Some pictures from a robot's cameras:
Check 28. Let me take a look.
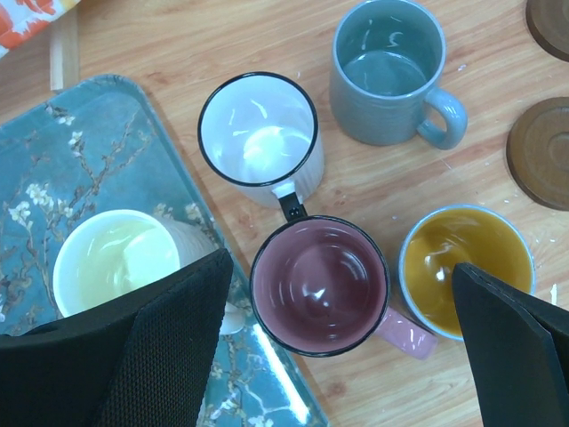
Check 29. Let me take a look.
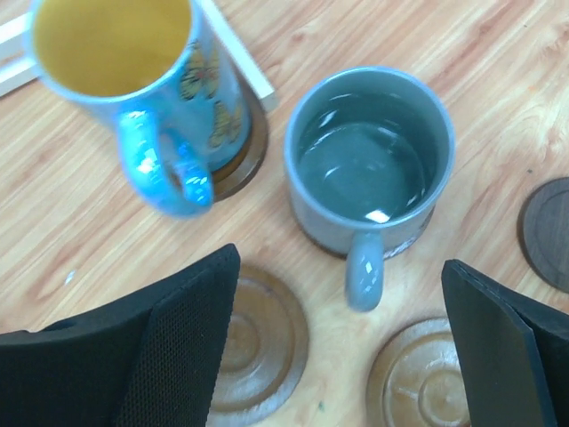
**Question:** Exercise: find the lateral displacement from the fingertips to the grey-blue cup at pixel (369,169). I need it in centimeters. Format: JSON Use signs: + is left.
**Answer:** {"left_cm": -1.8}

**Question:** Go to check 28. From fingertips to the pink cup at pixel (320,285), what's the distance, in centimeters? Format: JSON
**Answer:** {"result_cm": 19.7}

